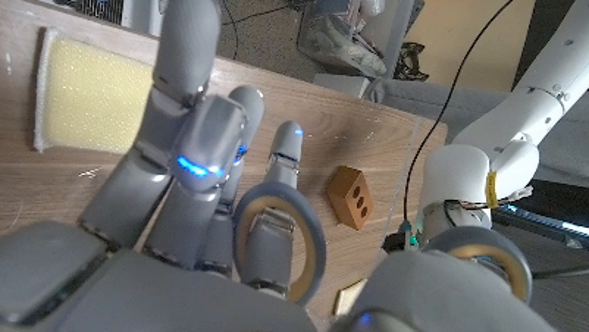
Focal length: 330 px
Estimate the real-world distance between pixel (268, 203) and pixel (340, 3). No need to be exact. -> Somewhere around 155 centimetres.
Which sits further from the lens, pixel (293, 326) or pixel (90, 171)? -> Pixel (90, 171), it's more distant.
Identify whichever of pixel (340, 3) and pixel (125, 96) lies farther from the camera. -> Pixel (340, 3) is deeper.
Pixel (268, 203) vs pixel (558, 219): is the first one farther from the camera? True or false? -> false
